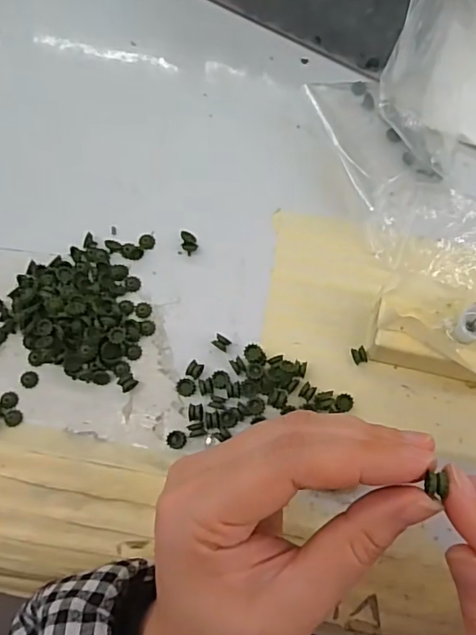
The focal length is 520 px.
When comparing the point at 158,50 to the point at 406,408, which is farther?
the point at 158,50

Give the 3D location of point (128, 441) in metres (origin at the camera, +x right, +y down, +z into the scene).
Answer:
(-0.052, 0.061, 0.261)

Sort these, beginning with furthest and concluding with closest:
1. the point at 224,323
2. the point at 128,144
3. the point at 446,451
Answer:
the point at 128,144, the point at 224,323, the point at 446,451

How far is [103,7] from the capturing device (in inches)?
13.03

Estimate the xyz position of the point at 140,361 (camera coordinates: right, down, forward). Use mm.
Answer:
(-47, 23, 270)

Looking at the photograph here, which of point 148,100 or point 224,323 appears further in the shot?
point 148,100

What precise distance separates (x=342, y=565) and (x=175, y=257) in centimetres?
17.8

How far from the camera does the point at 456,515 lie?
0.492 feet

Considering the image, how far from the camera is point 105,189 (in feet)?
0.975

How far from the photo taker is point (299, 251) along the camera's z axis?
276 millimetres

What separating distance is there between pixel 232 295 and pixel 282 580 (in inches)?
5.81

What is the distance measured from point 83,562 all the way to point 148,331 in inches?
4.39

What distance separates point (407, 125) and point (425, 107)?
0.016 metres

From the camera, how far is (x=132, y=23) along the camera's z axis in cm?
32.8

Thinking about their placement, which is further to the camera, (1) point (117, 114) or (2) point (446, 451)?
(1) point (117, 114)

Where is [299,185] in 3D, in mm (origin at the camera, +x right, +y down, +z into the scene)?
(35, -71, 287)

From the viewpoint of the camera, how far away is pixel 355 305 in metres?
0.261

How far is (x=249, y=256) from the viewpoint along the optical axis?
0.279 m

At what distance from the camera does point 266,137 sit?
0.975 ft

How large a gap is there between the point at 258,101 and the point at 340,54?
56 mm

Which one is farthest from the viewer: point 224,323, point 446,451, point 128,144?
point 128,144

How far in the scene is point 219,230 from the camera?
0.284 m

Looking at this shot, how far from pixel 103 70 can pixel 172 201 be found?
8.9 cm
